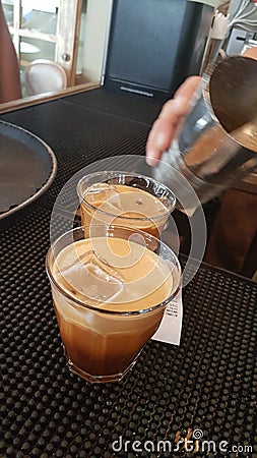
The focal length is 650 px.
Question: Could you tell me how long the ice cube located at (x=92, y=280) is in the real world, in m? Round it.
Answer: 0.04 meters.

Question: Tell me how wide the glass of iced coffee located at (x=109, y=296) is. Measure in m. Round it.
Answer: 0.07 meters.

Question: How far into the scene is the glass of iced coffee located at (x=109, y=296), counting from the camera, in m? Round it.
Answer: 0.40 meters.

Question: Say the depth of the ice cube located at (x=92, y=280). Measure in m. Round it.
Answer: 0.41 meters.

